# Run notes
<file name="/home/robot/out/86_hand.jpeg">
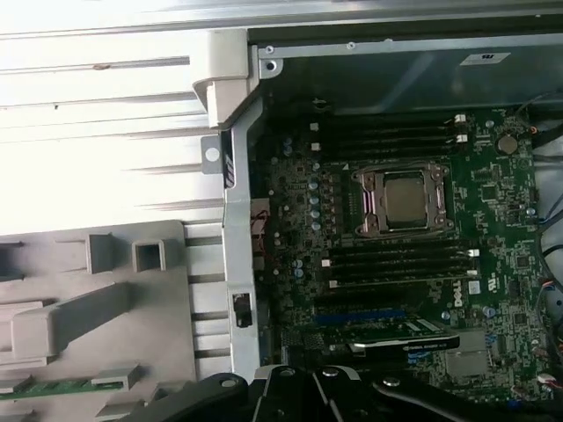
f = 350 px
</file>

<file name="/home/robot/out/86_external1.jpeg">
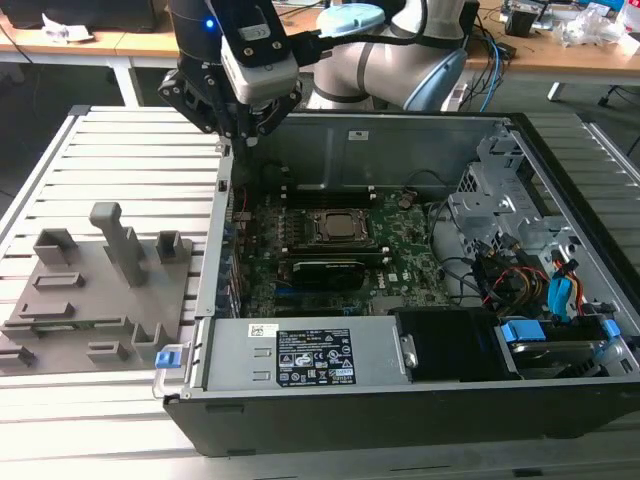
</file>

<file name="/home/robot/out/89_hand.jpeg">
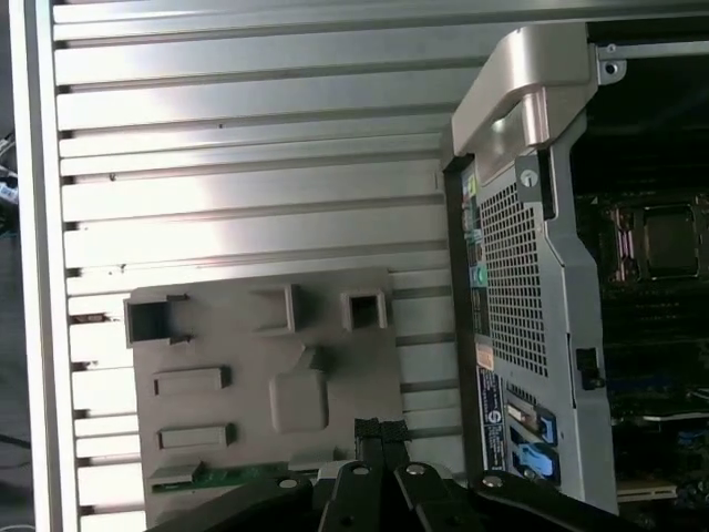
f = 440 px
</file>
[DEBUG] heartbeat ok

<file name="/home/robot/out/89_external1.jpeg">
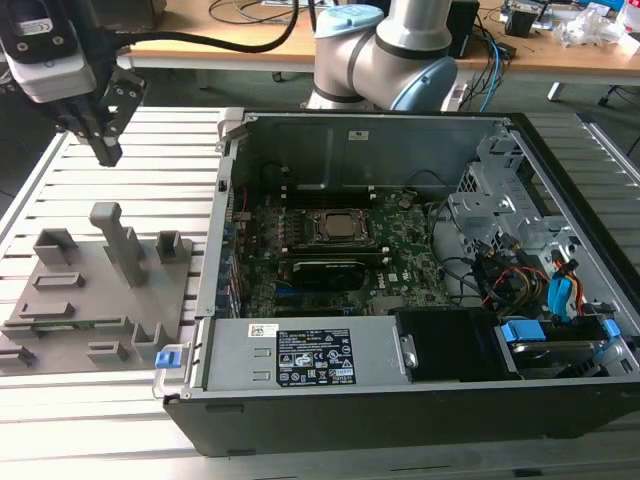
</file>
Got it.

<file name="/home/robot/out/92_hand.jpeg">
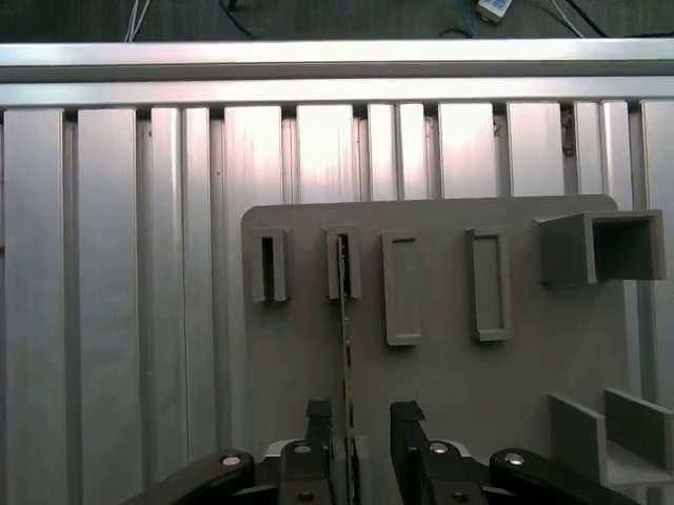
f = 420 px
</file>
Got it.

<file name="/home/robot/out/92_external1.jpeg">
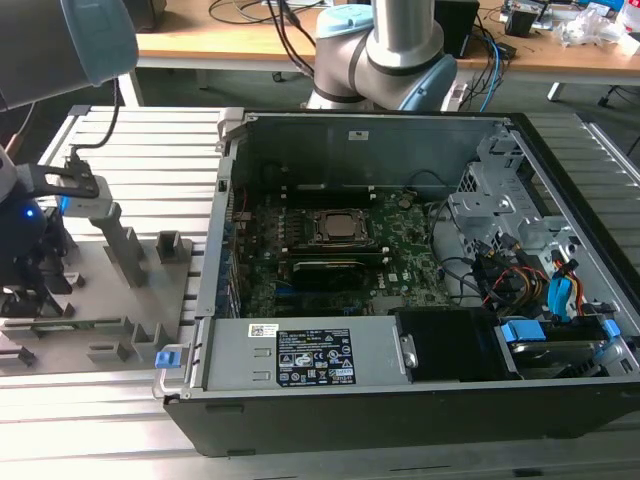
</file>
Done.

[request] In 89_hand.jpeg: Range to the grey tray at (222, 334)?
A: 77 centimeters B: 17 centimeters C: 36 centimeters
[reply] C
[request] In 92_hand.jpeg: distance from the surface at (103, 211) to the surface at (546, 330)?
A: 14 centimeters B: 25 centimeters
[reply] B
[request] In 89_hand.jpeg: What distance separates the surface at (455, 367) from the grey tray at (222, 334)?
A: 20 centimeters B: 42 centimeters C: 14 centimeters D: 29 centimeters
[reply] A
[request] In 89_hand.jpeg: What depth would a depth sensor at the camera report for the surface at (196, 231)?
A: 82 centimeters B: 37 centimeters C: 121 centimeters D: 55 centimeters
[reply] B
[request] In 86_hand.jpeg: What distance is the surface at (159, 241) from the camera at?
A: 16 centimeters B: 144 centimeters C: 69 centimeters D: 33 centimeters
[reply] D
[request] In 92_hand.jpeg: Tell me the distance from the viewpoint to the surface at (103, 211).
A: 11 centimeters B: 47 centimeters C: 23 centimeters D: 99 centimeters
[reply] C
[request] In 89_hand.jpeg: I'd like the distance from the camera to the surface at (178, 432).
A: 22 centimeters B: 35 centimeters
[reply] B
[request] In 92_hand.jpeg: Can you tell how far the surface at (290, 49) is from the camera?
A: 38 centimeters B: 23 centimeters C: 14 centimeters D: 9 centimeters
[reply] B
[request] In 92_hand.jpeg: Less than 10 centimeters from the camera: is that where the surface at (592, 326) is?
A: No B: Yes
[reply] A
